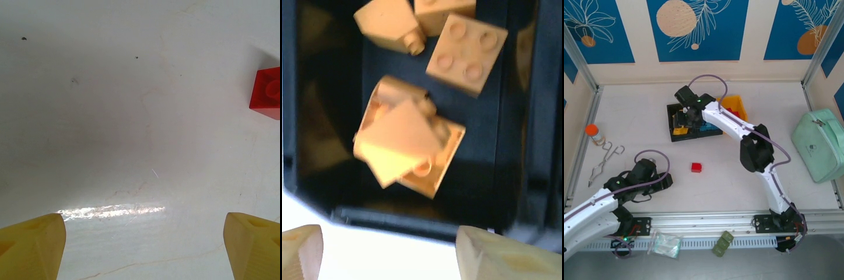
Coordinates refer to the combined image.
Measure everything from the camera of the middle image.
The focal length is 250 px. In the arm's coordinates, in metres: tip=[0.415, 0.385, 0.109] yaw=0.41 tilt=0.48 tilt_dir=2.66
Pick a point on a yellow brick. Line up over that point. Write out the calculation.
Yellow brick: pixel (396, 146)
Spot straight below the gripper: (421, 192)
Error right in the picture ≈ -0.008 m
Error up in the picture ≈ 0.032 m
Picture right, in the arm's axes = (cos(yaw), sin(yaw)) = (cos(0.41), sin(0.41)) = (0.917, 0.399)
Picture up, in the arm's axes = (-sin(yaw), cos(yaw)) = (-0.399, 0.917)
Move = error right × picture right + error up × picture up = -0.008 × (0.917, 0.399) + 0.032 × (-0.399, 0.917) = (-0.020, 0.026) m
Target = tip + move = (0.415, 0.385) + (-0.020, 0.026) = (0.395, 0.411) m
Distance to move = √((-0.020)² + 0.026²) = 0.033 m
Lined up before moving (within 0.02 m)? 0.033 ≥ 0.02, so no
